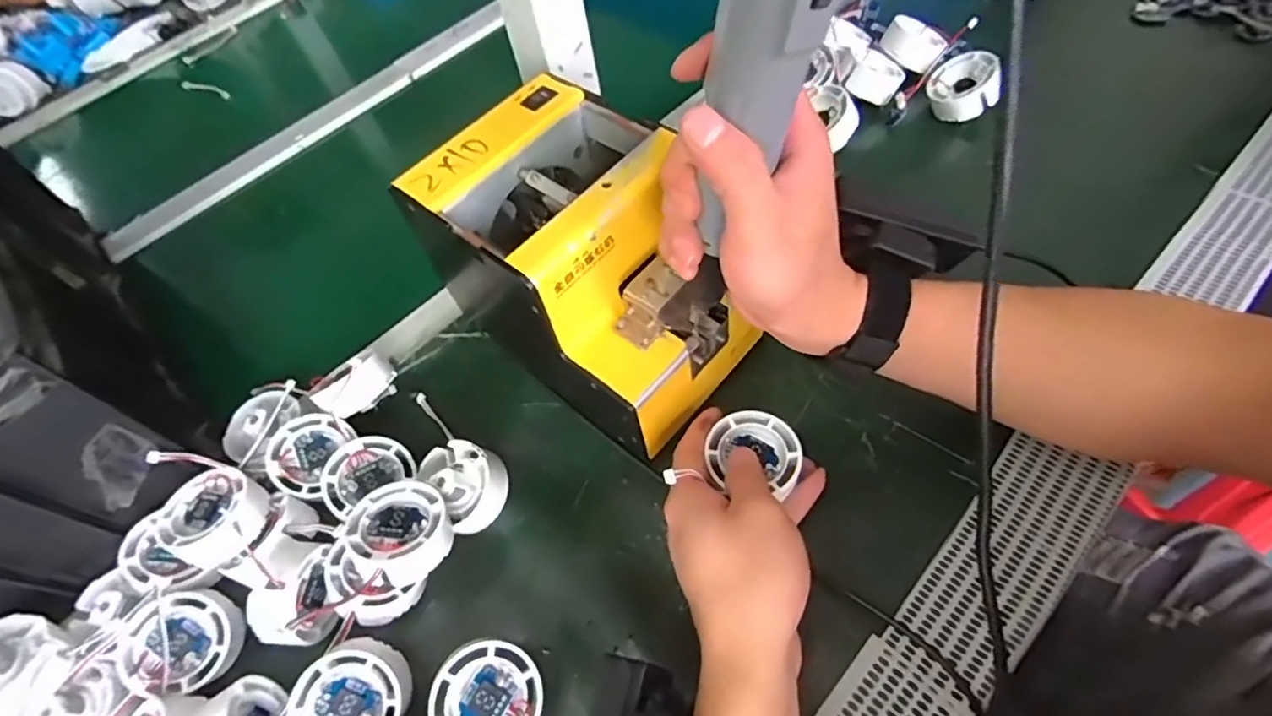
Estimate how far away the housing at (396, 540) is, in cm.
34.3
